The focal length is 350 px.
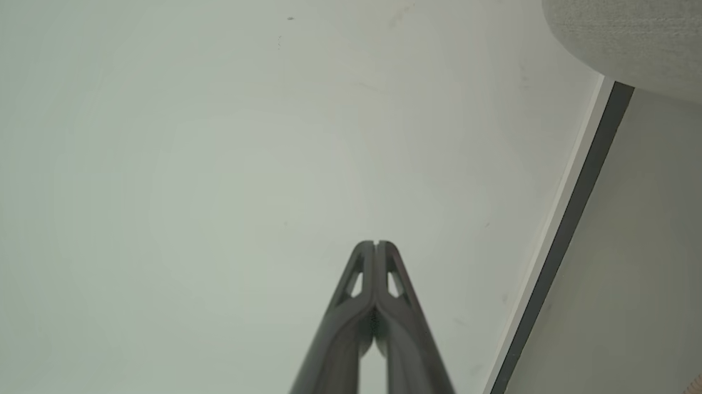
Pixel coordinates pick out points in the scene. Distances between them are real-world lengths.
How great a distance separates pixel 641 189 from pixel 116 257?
991mm

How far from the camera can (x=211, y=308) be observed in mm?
792

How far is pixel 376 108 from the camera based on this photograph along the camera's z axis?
60.6 centimetres

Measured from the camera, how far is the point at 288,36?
1.841 ft

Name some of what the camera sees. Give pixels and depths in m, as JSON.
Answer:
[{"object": "seat", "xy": [695, 17], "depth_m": 0.172}]

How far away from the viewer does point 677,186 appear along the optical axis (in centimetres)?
48.7

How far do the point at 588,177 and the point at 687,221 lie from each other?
204mm

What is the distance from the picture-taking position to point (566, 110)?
60.4 centimetres

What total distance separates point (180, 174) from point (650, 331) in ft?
2.759

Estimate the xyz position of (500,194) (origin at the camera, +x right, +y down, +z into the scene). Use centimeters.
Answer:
(29.3, -0.6, 67.3)

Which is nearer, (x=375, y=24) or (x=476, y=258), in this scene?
(x=375, y=24)

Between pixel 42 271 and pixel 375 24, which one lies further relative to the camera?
pixel 42 271

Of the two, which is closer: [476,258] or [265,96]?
[265,96]

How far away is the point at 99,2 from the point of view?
1.775 feet

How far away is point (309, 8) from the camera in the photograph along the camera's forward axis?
54.5 centimetres

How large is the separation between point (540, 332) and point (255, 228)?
27.68 inches

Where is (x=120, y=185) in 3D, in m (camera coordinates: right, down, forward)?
(-0.414, -0.020, 0.662)

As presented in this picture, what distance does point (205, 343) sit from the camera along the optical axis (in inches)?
32.92
